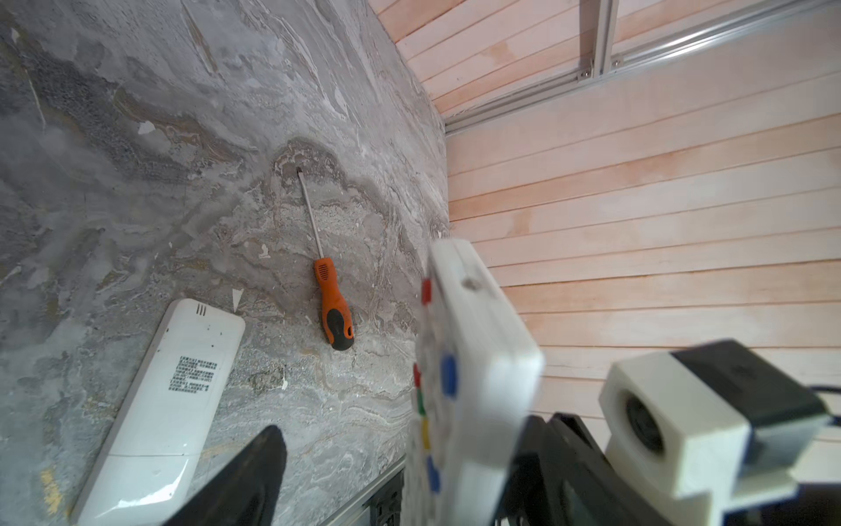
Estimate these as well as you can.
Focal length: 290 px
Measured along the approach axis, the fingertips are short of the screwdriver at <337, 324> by 8.3 in.
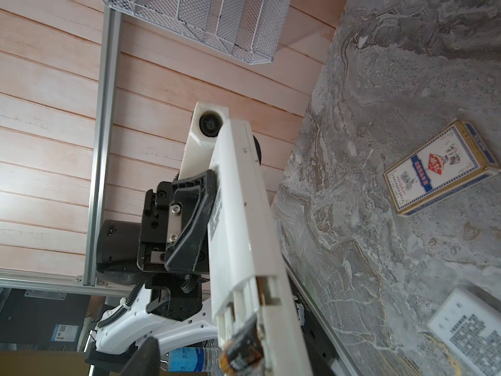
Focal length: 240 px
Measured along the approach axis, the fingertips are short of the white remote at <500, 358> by 2.2 in.
